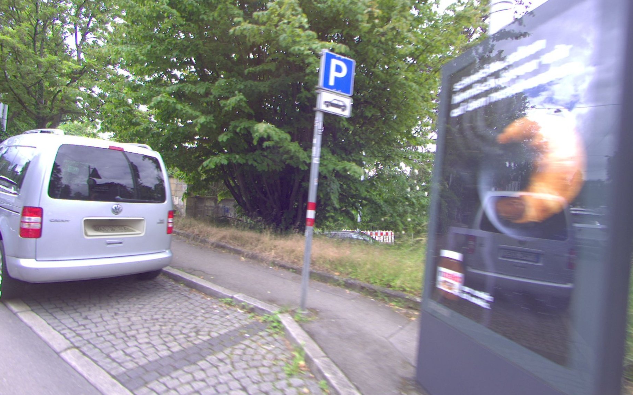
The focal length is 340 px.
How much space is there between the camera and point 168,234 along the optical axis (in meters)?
4.61

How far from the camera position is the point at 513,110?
2057mm

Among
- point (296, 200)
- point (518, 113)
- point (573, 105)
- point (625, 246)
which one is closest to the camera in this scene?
point (625, 246)

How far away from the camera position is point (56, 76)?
16052mm

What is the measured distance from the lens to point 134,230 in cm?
411

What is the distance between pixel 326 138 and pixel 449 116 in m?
5.61

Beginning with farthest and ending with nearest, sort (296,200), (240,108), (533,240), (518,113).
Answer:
(296,200) > (240,108) > (518,113) > (533,240)

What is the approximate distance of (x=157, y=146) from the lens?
9.35 m

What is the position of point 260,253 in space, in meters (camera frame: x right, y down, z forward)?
(-1.01, 0.97, 6.11)

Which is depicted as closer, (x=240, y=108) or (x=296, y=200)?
(x=240, y=108)

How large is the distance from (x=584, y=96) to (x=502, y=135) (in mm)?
467

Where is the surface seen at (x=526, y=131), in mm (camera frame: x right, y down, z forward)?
(1199, -364, 1938)

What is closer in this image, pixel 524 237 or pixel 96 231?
pixel 524 237

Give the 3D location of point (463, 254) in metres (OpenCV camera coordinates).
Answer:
(1.03, 0.38, 2.37)

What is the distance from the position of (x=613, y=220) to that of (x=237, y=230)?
24.3 ft

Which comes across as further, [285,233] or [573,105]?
[285,233]

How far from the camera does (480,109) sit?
2.32 meters

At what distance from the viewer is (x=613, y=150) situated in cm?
149

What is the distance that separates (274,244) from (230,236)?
125 centimetres

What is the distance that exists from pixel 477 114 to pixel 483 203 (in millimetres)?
606

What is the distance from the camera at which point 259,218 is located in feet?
30.3

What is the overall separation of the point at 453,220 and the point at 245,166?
617 centimetres

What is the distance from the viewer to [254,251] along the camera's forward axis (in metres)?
6.37
